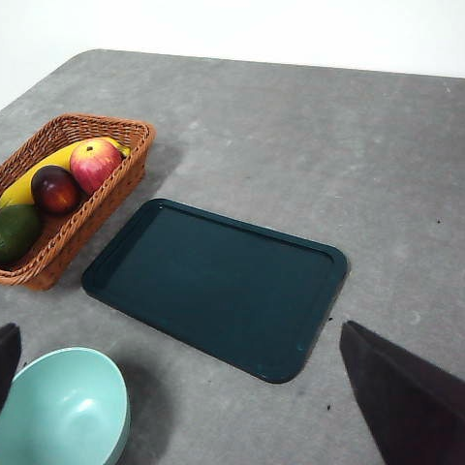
Query: 30 millimeters wide hole, the maroon fruit seen at (x=54, y=189) pass or not
[a] Yes
[b] No
Result: b
Query: distance from camera to the avocado seen at (x=11, y=233)?
[a] 1523 millimeters
[b] 889 millimeters
[c] 519 millimeters
[d] 303 millimeters
Result: c
